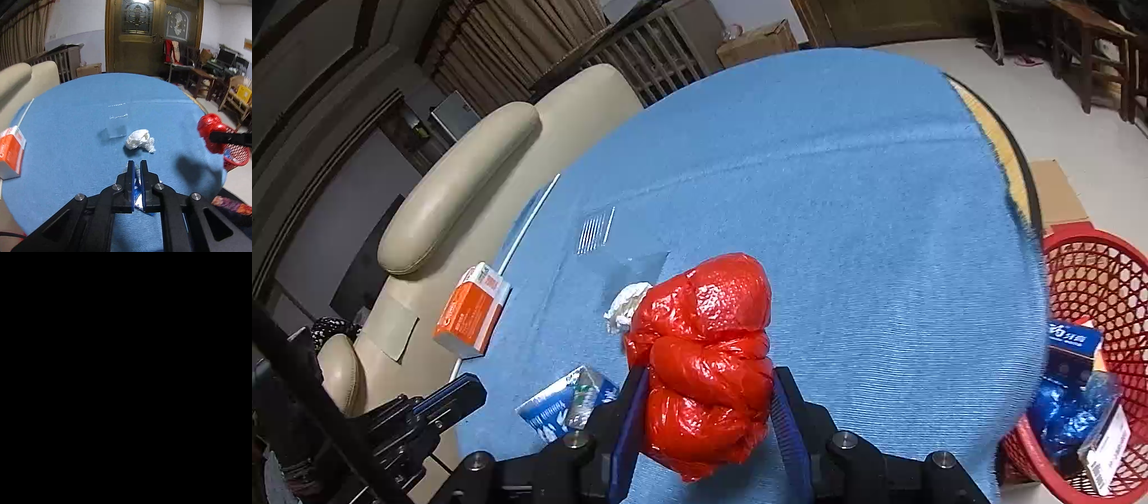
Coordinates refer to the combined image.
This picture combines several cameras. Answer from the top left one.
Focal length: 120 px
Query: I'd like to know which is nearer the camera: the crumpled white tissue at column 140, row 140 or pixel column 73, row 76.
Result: the crumpled white tissue at column 140, row 140
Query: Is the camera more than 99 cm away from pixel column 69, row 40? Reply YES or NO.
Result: YES
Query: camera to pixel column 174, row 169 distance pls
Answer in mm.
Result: ~222 mm
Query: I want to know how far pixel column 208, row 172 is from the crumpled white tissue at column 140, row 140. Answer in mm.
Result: ~175 mm
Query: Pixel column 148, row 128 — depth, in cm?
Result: ~32.0 cm
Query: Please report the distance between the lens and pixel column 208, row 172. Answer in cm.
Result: ~20.5 cm
